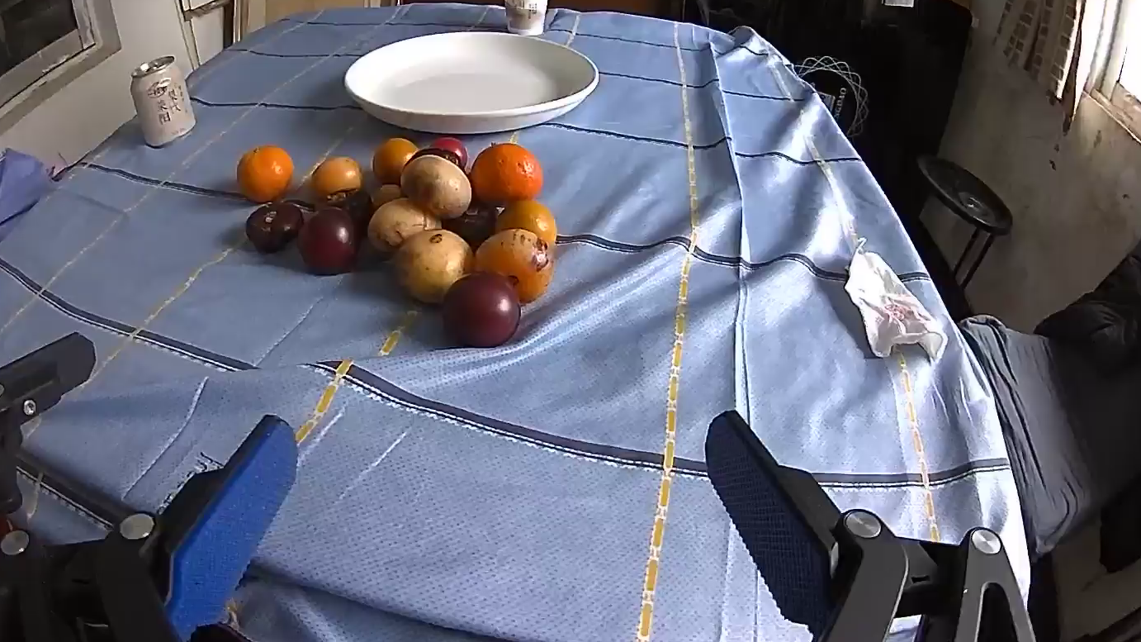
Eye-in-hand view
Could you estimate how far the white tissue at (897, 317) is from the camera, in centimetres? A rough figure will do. ~26 centimetres.
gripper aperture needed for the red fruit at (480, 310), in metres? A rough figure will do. ~0.04 metres.
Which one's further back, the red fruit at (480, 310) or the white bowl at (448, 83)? The white bowl.
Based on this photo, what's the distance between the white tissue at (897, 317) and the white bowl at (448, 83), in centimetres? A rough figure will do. ~48 centimetres.
